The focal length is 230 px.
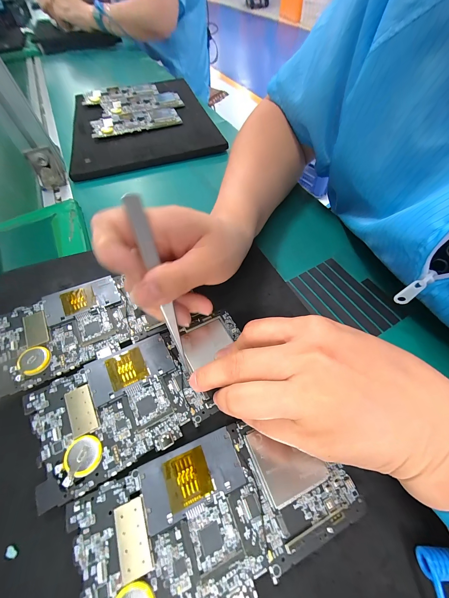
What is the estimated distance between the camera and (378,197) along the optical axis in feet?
0.725

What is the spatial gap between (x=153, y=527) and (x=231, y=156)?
32.6cm

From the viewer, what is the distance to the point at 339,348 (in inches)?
4.76

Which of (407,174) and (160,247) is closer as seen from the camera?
(160,247)

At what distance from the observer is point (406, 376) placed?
0.117 m

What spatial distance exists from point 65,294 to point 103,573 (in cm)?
18.0

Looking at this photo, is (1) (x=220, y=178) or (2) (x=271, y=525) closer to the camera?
(2) (x=271, y=525)

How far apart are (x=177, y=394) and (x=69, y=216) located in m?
0.257

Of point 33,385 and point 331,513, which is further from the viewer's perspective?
point 33,385

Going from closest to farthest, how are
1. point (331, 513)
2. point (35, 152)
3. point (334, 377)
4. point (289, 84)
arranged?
point (334, 377) < point (331, 513) < point (289, 84) < point (35, 152)

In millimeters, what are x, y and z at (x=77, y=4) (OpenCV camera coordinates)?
(-369, -742, 589)

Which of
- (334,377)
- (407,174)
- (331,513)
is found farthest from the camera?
(407,174)

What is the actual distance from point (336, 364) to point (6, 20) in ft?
4.025

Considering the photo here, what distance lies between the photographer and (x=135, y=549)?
119mm

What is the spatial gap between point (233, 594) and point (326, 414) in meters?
0.101

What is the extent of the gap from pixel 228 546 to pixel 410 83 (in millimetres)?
310

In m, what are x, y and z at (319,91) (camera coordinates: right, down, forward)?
(0.090, -0.195, 0.221)

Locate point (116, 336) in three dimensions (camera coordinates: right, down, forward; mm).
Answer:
(-87, 31, 189)

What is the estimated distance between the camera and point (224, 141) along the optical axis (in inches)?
14.83

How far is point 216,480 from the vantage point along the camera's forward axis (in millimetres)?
139

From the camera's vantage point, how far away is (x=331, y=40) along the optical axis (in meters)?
0.202

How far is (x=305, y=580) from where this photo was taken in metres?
0.126

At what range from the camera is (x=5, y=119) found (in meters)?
0.298
